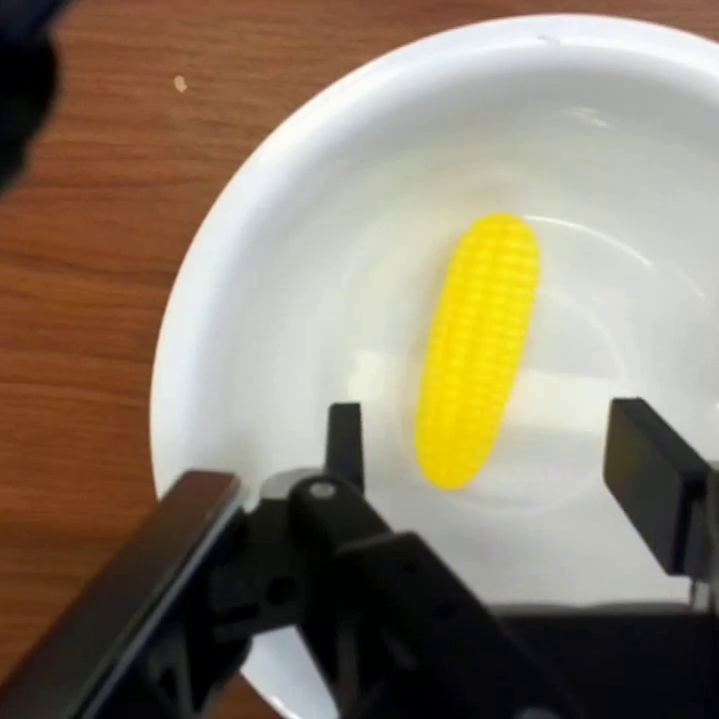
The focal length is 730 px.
To grasp the yellow plastic maize cob, the gripper must open about 3.1 cm.
The longest visible dimension of the yellow plastic maize cob is 9.6 cm.
